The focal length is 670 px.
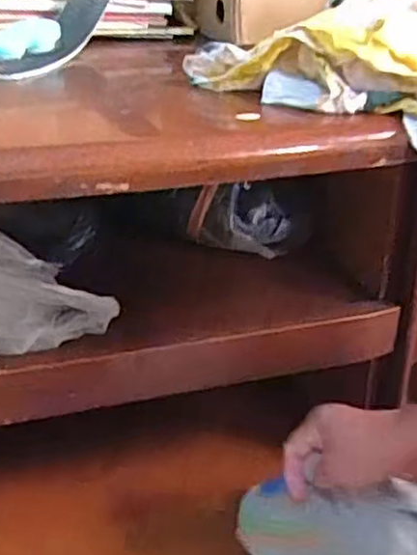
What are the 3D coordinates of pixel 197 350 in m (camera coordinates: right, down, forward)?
(-0.009, 0.062, 0.577)

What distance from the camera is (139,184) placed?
368 mm

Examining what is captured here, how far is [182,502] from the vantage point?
69.6 centimetres

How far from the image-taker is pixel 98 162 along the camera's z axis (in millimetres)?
361

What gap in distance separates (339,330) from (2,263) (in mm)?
304

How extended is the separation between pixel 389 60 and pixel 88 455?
517 millimetres

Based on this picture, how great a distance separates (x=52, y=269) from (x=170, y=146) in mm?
282

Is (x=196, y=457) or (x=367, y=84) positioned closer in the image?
(x=367, y=84)

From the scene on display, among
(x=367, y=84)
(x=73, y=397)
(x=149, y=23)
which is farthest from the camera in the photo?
(x=149, y=23)

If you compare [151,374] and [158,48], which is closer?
[151,374]

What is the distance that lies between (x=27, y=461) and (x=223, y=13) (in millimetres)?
508

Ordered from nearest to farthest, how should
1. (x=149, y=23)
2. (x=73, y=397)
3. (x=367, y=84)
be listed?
(x=367, y=84) < (x=73, y=397) < (x=149, y=23)

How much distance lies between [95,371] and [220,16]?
1.263 ft

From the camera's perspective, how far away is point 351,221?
689 mm

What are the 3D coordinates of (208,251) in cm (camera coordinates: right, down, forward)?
(0.0, -2.9, 71.5)

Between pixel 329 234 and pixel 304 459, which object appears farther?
pixel 329 234

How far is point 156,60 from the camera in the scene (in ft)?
2.324

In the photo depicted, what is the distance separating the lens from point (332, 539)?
0.574 metres

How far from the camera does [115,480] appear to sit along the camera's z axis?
28.16 inches

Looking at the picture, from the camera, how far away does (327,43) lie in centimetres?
41.8

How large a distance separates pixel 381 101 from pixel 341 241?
27.6 cm

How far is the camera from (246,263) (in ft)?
2.326

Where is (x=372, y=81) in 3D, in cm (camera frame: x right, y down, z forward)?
(10.6, -12.7, 43.0)
